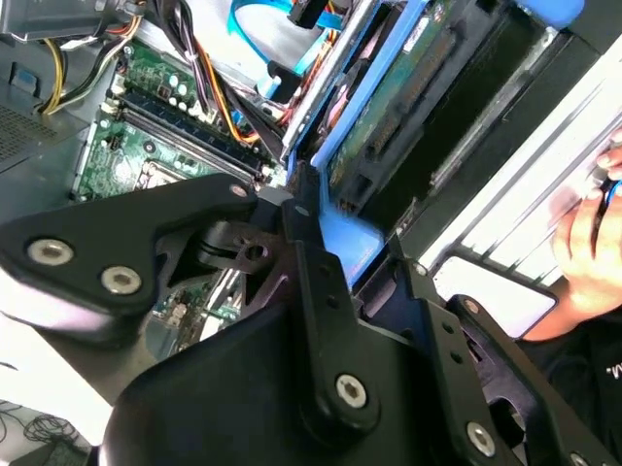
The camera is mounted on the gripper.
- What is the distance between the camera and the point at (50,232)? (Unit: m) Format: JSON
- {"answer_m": 0.070}
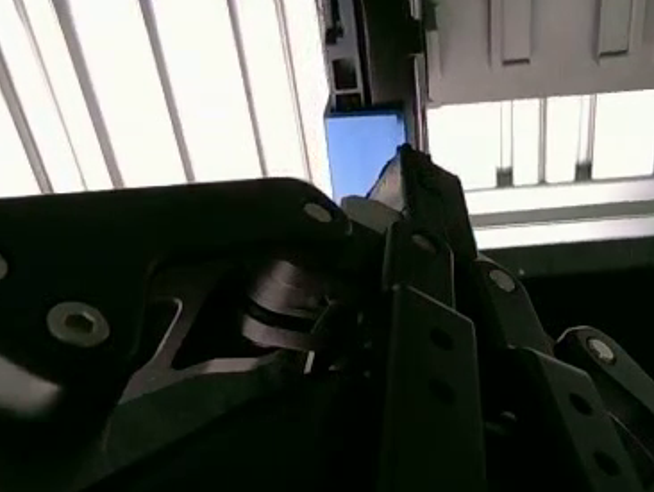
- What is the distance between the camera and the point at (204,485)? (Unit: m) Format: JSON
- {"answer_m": 0.070}
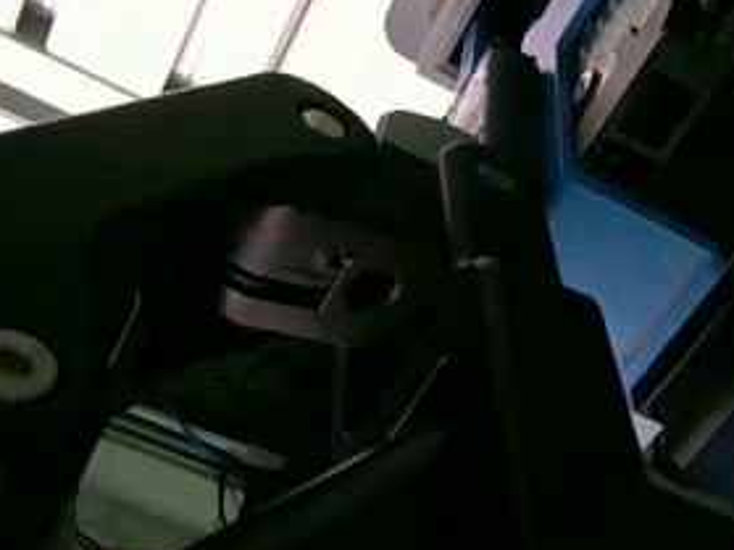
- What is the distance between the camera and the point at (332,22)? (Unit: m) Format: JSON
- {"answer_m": 0.269}
